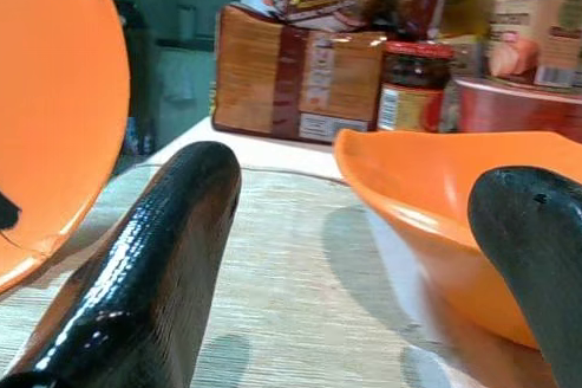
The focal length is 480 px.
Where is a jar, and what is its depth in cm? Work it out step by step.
Position in the image: (417, 66)
Endpoints: (382, 84), (442, 90)
Apparent size = sqrt((442 - 382)**2 + (90 - 84)**2) = 60 px
Actual size ~ 5.3 cm
Distance from the camera = focal length * actual size / apparent size = 480 * 5.3 / 60 = 42.4 cm
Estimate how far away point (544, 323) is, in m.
0.083
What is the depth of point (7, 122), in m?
0.211
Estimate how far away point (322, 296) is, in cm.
20.2
